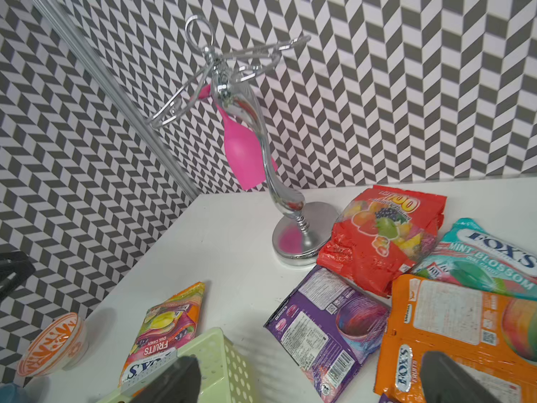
- how much left or right till im lined up with the red bag seen at (x=386, y=227)
Answer in a sentence.
- I need to move sideways to line up with the red bag seen at (x=386, y=227), and the move is 138 millimetres right.
- Is the chrome stand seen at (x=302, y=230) sitting left or right of the fingertips? Answer in a sentence.
- To grasp the chrome stand, the jaws have to slide right.
- Does the orange bag seen at (x=514, y=340) appear on the left or right relative to the tool tip? Answer in a sentence.
- Relative to the gripper, the orange bag seen at (x=514, y=340) is on the right.
- How far does the hand have to reach forward to get level with the red bag seen at (x=386, y=227)? Answer in a sentence.
- To be level with the red bag seen at (x=386, y=227), the gripper must still advance 261 millimetres.
